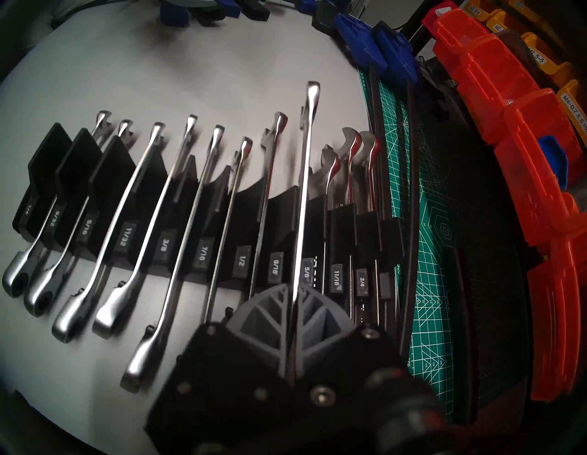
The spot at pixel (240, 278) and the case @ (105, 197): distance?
3.1 inches

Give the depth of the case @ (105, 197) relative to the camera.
4.0 inches

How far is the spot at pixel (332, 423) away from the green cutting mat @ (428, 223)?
8.8 inches

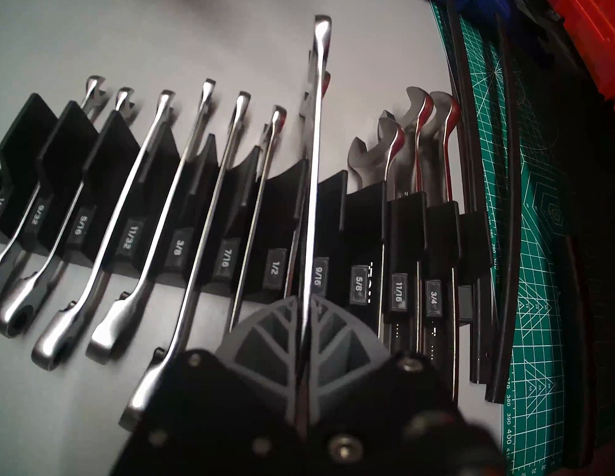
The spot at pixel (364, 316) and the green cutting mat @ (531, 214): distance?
6.7 inches

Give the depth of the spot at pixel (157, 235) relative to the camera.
4.4 inches

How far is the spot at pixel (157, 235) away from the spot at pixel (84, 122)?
2.2 inches

